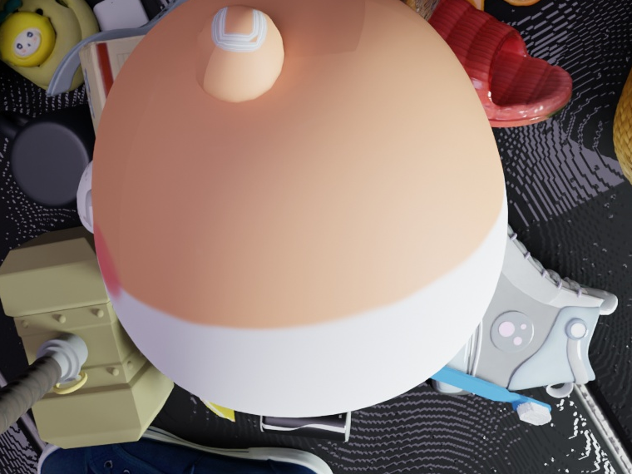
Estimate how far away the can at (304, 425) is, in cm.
70.8
